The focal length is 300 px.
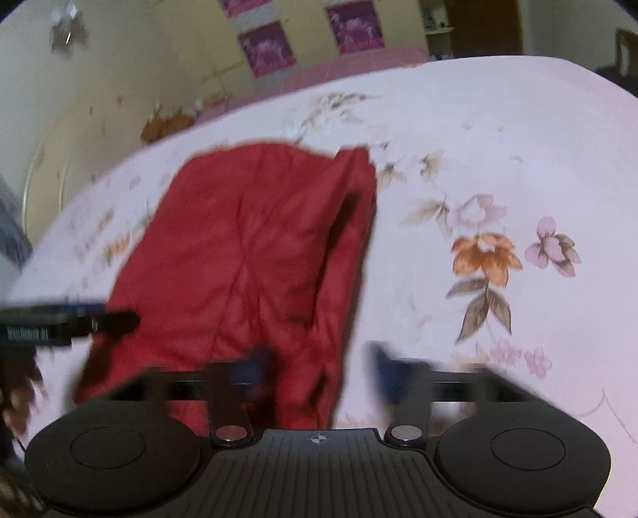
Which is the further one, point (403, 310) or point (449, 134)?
point (449, 134)

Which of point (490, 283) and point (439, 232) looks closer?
point (490, 283)

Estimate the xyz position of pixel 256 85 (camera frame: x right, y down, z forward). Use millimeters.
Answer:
(-552, -1632, 2142)

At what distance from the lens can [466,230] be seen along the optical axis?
225 millimetres

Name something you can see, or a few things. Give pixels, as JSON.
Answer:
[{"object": "cream headboard", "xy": [43, 167]}, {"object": "jacket", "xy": [247, 259]}]

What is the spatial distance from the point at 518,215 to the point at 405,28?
2.416 m

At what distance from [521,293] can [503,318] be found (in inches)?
1.02

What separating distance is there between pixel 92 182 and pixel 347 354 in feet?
5.656

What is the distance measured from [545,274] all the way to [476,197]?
10.3 centimetres

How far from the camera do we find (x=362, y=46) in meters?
1.826

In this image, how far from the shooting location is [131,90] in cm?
141.7

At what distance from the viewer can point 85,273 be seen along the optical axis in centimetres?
40.1

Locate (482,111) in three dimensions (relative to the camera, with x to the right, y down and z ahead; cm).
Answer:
(23.8, -24.0, 33.9)

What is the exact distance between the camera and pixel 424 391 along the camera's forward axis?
7.5 cm

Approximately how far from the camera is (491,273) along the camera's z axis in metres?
0.192

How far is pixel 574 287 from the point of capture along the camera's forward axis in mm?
159

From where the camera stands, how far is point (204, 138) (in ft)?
1.919
